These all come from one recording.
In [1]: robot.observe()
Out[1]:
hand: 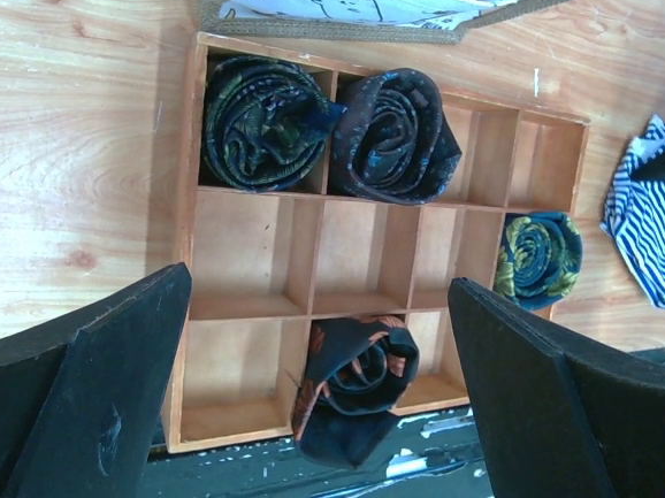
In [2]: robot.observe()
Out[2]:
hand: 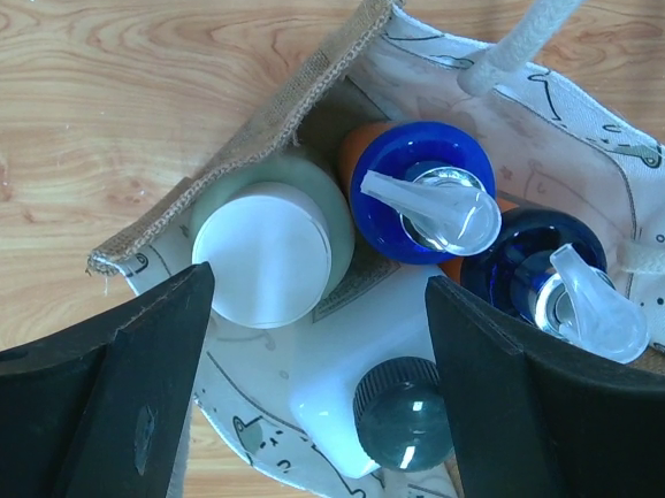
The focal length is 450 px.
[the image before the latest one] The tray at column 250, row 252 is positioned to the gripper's left.
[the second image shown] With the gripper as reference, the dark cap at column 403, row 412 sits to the right.
